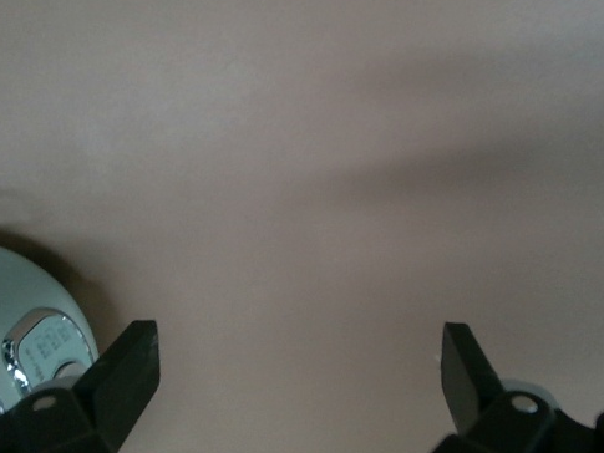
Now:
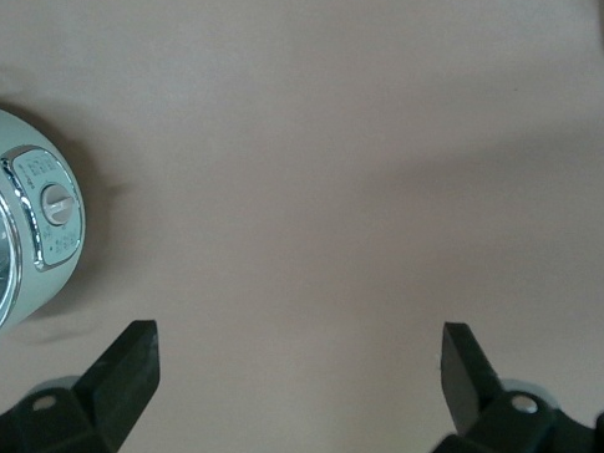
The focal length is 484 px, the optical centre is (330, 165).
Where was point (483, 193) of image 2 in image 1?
[581, 366]
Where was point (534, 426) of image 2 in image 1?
on the gripper
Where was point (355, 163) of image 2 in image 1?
[432, 325]
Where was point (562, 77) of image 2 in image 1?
out of view
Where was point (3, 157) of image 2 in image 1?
[6, 338]
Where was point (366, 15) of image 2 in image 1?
[460, 155]
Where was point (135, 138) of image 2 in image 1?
[167, 283]
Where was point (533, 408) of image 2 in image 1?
on the gripper
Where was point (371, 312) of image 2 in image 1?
out of view
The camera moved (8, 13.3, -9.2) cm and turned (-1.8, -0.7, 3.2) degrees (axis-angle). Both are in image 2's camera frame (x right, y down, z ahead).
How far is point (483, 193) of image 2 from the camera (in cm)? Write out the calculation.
Same point in image 1: (581, 366)
Lens distortion: small
Without the rotation = (581, 366) rotated by (1.8, 0.7, -3.2) degrees = (596, 335)
Shift in y = 335 - 193 = 142 px
Pixels from centre = 335 - 165 = 170 px
Depth = (focal length × move down - pixels from centre × move ahead) / shift = (484 × 13.3 - 170 × (-9.2)) / 142 = (6437.2 - (-1564)) / 142 = 8001.2 / 142 = 56.3 cm
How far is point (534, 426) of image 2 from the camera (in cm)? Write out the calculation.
Same point in image 1: it moves with the camera, so can't triangulate
Estimated depth ≈ 9.7 cm
